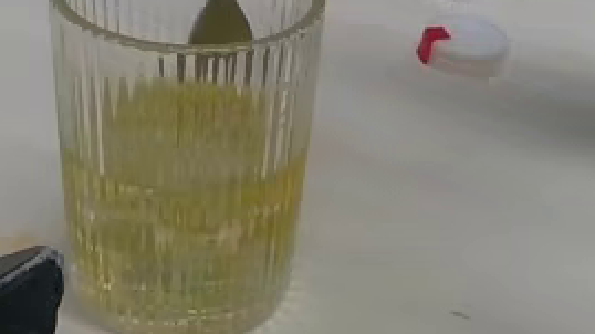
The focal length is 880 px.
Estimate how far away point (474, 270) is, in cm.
28.6
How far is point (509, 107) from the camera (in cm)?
37.0
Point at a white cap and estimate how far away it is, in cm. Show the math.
Position in the image: (465, 45)
Edges: (425, 31), (505, 58)
Size in the image = √((505 - 425)² + (58 - 31)²) = 84 px
Physical size ≈ 3.7 cm
Depth = focal length · physical size / size in the image = 880 · 3.7 / 84 = 38.8 cm
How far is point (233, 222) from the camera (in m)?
0.223
